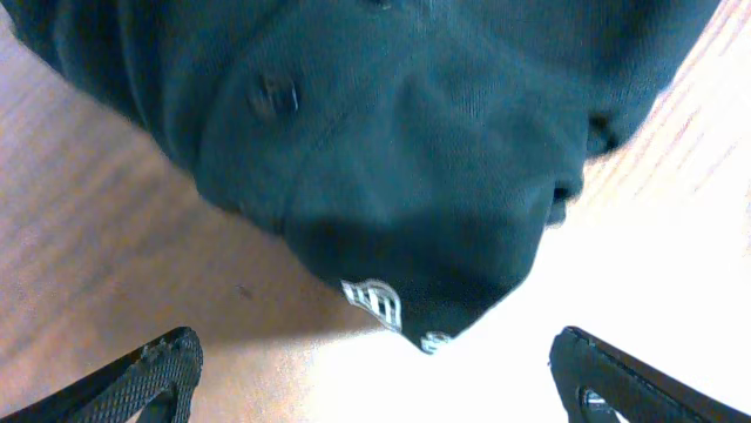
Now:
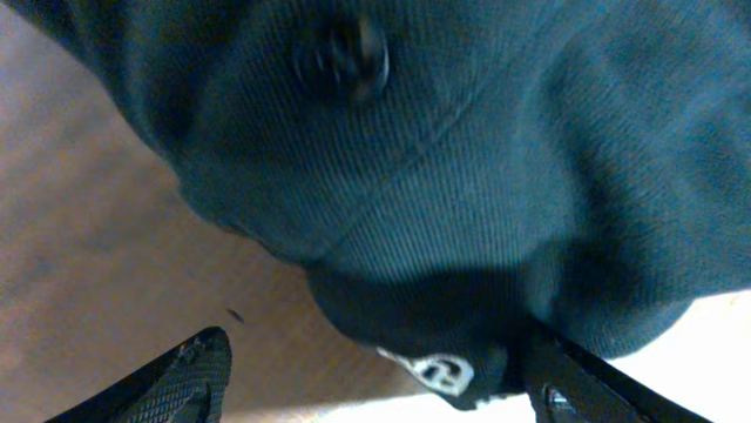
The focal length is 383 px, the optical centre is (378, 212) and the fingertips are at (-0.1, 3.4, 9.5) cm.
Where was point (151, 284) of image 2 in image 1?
[184, 276]
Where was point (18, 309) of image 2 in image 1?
[91, 301]
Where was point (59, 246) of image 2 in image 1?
[116, 255]
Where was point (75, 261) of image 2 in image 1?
[128, 265]
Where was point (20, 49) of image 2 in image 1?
[85, 118]
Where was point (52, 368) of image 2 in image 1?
[117, 341]
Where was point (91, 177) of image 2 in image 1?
[137, 204]
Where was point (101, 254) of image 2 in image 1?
[147, 259]
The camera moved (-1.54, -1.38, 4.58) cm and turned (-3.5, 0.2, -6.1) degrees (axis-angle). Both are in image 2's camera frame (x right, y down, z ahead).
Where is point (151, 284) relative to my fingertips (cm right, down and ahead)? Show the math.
Match in image 1: (184, 276)
Lens distortion: small
Corrected for the turn = (184, 276) rotated by (3.5, -0.2, 6.1) degrees = (179, 231)
Disparity in y = 231 − 284 = -53 px
Pixels from centre = 231 − 212 = 19 px
Depth = (focal length × move down − pixels from centre × move ahead) / disparity = (383 × (-1.38) − 19 × 4.58) / (-53) = (-528.54 − 87.02) / (-53) = -615.56 / (-53) = 11.6 cm
Right of the camera = (x − centre x) × depth / focal length = (151 − 378) × 11.6 / 383 = -6.9 cm
Down from the camera = (y − centre y) × depth / focal length = (284 − 212) × 11.6 / 383 = 2.2 cm
From the fingertips = (right, down, depth) − fingertips = (-6.9, 2.2, 11.6) − (-0.1, 3.4, 9.5) = (-6.8, -1.2, 2.1) cm
Between the fingers? no
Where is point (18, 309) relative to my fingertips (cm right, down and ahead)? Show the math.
Match in image 1: (91, 301)
Lens distortion: small
Corrected for the turn = (91, 301) rotated by (3.5, -0.2, 6.1) degrees = (85, 246)
Disparity in x = 85 − 18 = 67 px
Pixels from centre = 85 − 378 = -293 px
Depth = (focal length × move right − pixels from centre × move ahead) / disparity = (383 × (-1.54) − (-293) × 4.58) / 67 = (-589.82 − (-1341.94)) / 67 = 752.12 / 67 = 11.2 cm
Right of the camera ≈ -10.7 cm
Down from the camera ≈ 2.9 cm
From the fingertips = (right, down, depth) − fingertips = (-10.7, 2.9, 11.2) − (-0.1, 3.4, 9.5) = (-10.6, -0.5, 1.7) cm
Between the fingers? no
